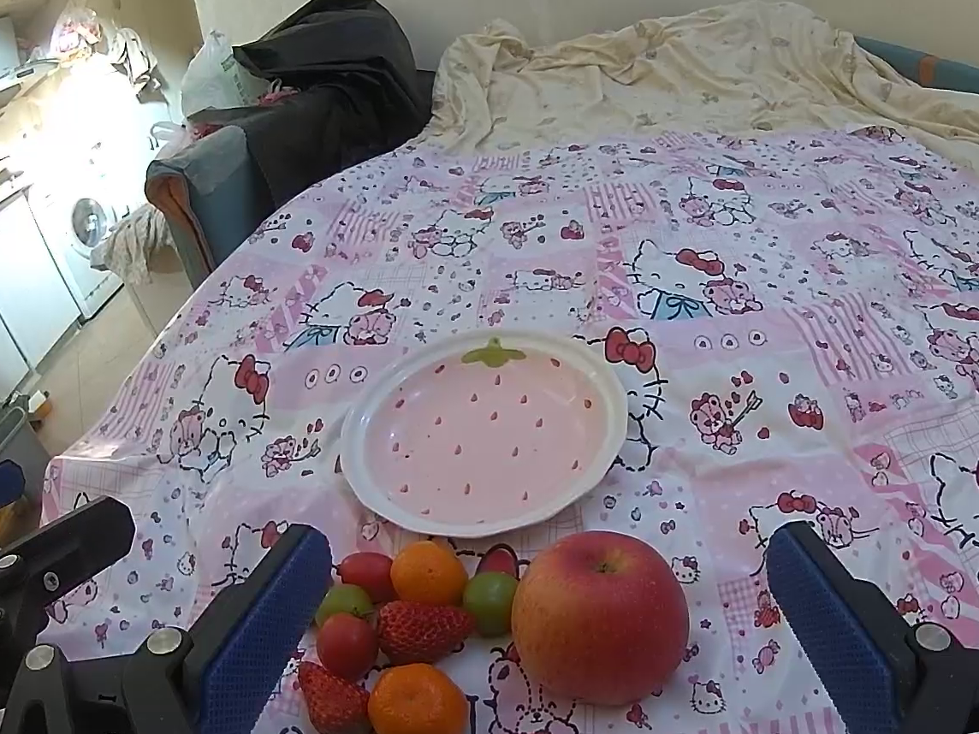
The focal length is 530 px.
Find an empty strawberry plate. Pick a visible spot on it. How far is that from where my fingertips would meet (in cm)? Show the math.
Where the fingertips would meet: pixel (553, 522), depth: about 12.9 cm
Empty strawberry plate: pixel (484, 438), depth: about 37.8 cm
Forward = object depth - fingertip depth = 37.8 - 12.9 = 24.9 cm
Right of the fingertips: about -4.8 cm
Down from the fingertips: about 0.8 cm
Distance = sqrt(forward^2 + right^2 + down^2) = sqrt(24.9^2 + (-4.8)^2 + 0.8^2) = 25.4 cm
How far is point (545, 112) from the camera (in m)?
1.194
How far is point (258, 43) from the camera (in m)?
1.003
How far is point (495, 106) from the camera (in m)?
1.261
